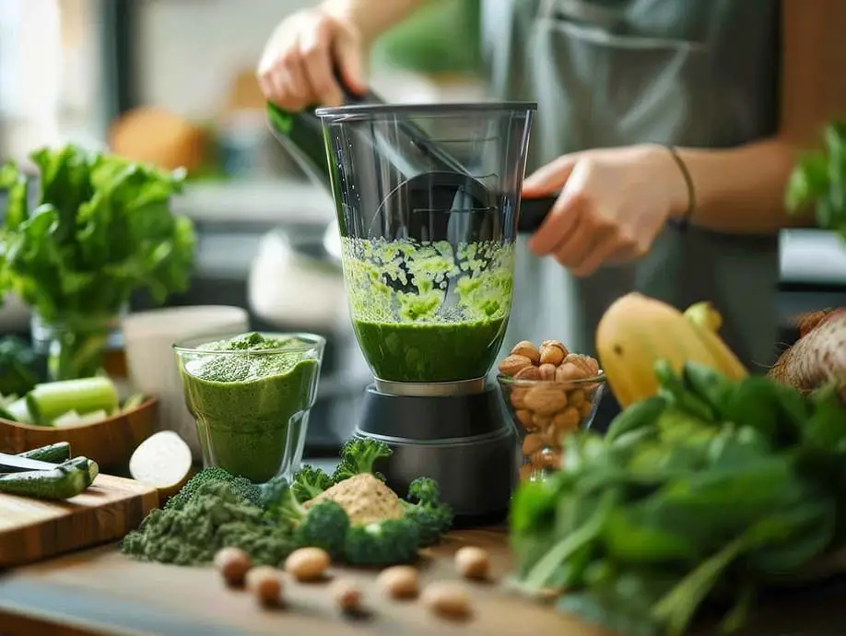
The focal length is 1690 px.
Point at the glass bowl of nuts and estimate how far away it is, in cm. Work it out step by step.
Position in the image: (548, 399)
Edge pixels: (539, 478), (554, 340)
Size in pixels = √((554 - 539)² + (478 - 340)²) = 139 px
Real size ≈ 9.8 cm
Distance from the camera = focal length × real size / size in pixels = 1690 × 9.8 / 139 = 119.2 cm
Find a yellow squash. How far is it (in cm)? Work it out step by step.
Position in the image: (653, 343)
Edge pixels: (596, 347), (722, 341)
Size in pixels = √((722 - 596)² + (347 - 341)²) = 126 px
Real size ≈ 9.4 cm
Distance from the camera = focal length × real size / size in pixels = 1690 × 9.4 / 126 = 126.1 cm
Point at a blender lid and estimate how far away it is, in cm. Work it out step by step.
Position in the image: (421, 109)
Edge pixels: (314, 111), (535, 105)
Size in pixels = √((535 - 314)² + (111 - 105)²) = 221 px
Real size ≈ 15.6 cm
Distance from the camera = focal length × real size / size in pixels = 1690 × 15.6 / 221 = 119.3 cm
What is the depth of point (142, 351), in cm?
143.1
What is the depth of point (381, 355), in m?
1.238
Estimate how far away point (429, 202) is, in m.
1.201
